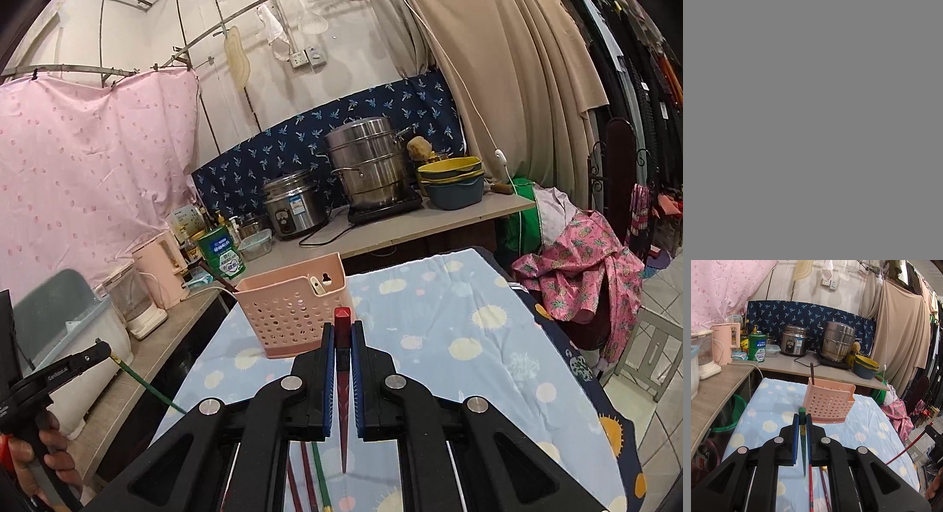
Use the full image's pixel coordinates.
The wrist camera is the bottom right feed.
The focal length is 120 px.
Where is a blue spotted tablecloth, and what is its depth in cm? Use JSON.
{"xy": [771, 415], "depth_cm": 40.2}
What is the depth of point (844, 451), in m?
0.061
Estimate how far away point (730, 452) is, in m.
0.247
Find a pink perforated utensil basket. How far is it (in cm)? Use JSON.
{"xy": [829, 402], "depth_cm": 38.4}
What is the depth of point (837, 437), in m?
0.370
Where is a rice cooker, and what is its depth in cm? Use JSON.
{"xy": [794, 340], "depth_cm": 92.3}
